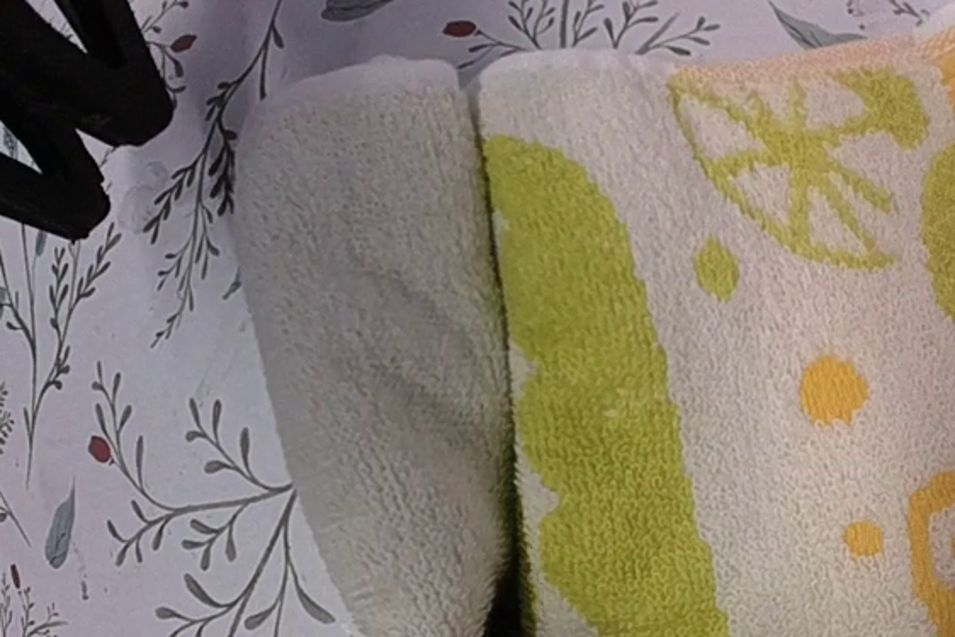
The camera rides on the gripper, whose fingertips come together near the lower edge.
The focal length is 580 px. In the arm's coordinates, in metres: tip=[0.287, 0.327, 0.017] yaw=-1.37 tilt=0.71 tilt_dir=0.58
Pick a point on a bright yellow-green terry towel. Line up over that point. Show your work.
Bright yellow-green terry towel: at (738, 245)
Spot straight below the gripper: (445, 629)
Gap right in the picture: about 0.054 m
Gap up in the picture: about 0.063 m
Picture right, in the arm's axes = (cos(yaw), sin(yaw)) = (cos(-1.37), sin(-1.37)) = (0.199, -0.980)
Picture up, in the arm's axes = (-sin(yaw), cos(yaw)) = (0.980, 0.199)
Move = gap right * picture right + gap up * picture up = 0.054 * (0.199, -0.980) + 0.063 * (0.980, 0.199) = (0.072, -0.040) m
Target = tip + move = (0.287, 0.327) + (0.072, -0.040) = (0.359, 0.287) m
Length of the move = sqrt(0.072^2 + (-0.040)^2) = 0.082 m
Lined up before the move (within 0.02 m)? 0.082 >= 0.02, so no
